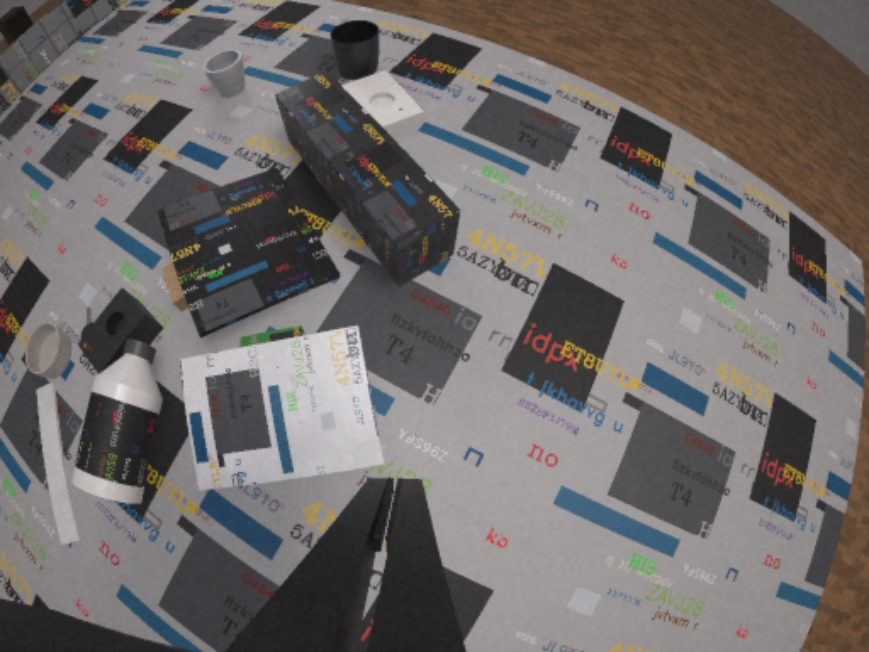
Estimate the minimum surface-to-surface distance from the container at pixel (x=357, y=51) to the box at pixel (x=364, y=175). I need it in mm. 75
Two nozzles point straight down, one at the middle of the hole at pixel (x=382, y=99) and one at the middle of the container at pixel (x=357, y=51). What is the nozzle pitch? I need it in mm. 95
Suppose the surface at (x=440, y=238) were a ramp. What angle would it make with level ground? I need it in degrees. 90
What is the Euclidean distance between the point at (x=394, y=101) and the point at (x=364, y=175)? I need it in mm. 189
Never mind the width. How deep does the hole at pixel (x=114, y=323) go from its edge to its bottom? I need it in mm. 17
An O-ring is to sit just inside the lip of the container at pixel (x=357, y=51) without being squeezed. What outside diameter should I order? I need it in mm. 59
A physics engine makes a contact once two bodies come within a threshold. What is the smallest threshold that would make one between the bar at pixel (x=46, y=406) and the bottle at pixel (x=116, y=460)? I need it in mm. 54
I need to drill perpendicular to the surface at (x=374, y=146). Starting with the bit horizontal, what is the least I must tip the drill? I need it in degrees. 90
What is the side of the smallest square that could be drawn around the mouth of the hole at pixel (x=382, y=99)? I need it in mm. 30
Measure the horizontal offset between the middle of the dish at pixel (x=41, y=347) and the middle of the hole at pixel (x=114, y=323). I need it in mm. 120
